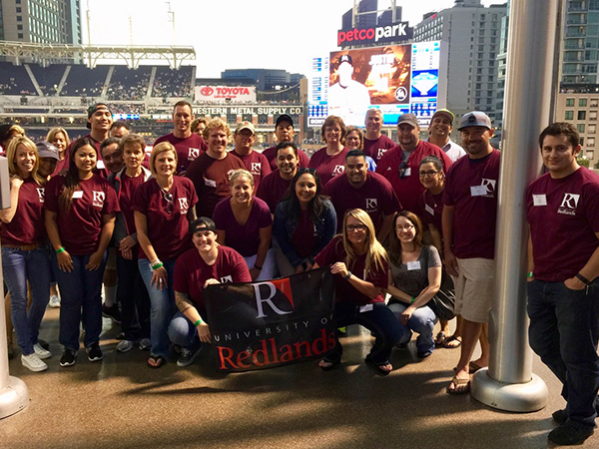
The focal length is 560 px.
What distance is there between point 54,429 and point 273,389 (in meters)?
1.35

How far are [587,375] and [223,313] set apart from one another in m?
2.20

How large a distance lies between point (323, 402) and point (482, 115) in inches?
83.7

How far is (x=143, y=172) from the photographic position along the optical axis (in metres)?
4.60

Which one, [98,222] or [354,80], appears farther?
[354,80]

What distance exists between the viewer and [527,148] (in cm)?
319

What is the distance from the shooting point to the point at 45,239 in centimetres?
408

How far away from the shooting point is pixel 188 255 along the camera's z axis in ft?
12.9

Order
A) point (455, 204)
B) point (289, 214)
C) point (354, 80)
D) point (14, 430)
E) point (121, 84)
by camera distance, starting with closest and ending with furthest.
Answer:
point (14, 430), point (455, 204), point (289, 214), point (354, 80), point (121, 84)

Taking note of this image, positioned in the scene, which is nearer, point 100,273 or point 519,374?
point 519,374

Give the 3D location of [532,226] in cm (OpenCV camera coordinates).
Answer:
(128, 1, 306)

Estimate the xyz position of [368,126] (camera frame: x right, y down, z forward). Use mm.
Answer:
(825, -1170, 6625)

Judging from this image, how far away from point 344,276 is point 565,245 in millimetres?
1521

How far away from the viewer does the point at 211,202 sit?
505 cm

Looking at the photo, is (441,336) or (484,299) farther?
(441,336)

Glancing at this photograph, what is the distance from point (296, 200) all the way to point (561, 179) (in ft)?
6.72

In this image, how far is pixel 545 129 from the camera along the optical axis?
2.97 m

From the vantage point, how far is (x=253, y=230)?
14.5 ft

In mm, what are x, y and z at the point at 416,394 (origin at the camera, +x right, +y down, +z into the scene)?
(765, 1110, 3634)

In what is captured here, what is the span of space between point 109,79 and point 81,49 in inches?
189

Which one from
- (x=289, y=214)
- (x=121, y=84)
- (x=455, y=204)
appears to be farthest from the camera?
(x=121, y=84)

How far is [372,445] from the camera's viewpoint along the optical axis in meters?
2.98

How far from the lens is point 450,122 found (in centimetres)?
522
